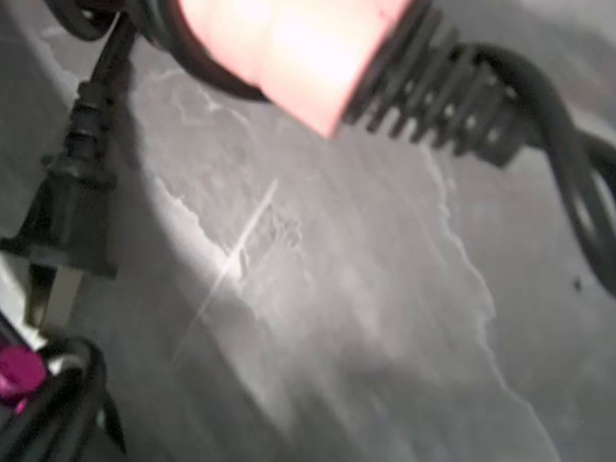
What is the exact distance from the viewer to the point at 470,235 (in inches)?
4.35

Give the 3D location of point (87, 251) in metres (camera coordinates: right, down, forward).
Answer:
(-0.049, 0.004, 0.102)

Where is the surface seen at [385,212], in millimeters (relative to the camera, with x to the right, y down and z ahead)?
(17, -4, 112)

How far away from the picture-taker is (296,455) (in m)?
0.114

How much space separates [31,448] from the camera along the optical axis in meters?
0.080

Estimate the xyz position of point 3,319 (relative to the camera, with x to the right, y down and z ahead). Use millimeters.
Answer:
(-65, 17, 95)

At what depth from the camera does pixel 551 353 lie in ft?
0.357

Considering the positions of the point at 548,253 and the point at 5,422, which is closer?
the point at 5,422

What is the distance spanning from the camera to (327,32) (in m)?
0.070

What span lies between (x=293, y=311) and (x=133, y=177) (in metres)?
0.051

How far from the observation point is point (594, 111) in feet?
0.354

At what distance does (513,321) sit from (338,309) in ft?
0.122

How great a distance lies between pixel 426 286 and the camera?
0.366 feet

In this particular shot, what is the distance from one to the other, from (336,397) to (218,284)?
37 mm

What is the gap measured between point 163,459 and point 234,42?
0.096 m

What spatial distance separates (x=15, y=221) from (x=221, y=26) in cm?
8.6

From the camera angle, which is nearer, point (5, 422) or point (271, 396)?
point (5, 422)

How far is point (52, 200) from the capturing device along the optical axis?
0.104 metres

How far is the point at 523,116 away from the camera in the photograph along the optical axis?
0.076 meters

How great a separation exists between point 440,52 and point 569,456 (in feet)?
0.279
